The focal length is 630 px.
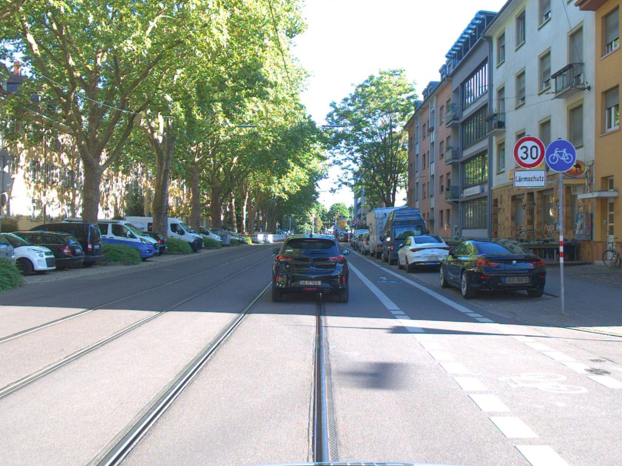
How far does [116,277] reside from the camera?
21.4 m

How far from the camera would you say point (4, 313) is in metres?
11.8

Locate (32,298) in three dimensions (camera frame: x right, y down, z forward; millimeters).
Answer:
(-6301, 1419, 14435)

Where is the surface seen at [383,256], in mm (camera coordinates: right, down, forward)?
(4069, 1240, 35364)

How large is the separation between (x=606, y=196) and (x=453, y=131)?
2659 centimetres

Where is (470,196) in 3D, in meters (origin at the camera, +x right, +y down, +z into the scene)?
(11.19, -2.44, 43.57)

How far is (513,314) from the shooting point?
1232 centimetres

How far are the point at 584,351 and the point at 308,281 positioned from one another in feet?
19.7

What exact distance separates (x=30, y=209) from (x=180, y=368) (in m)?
47.4

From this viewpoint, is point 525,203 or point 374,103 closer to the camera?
point 525,203

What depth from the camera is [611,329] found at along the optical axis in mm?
10337

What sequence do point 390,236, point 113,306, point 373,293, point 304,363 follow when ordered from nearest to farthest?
1. point 304,363
2. point 113,306
3. point 373,293
4. point 390,236

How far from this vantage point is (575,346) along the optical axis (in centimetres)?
866

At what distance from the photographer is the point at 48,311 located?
39.6ft

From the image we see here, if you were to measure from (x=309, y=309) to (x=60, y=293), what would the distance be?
690 cm

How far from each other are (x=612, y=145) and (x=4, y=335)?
69.5ft

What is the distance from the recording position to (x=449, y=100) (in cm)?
5215

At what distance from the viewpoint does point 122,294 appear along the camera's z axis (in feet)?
50.2

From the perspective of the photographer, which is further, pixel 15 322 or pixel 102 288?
pixel 102 288

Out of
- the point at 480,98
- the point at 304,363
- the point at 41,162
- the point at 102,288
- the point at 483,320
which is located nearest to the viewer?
the point at 304,363

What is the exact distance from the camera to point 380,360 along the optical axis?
25.1 ft

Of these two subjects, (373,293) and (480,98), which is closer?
(373,293)

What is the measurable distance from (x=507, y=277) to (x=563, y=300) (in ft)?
4.14
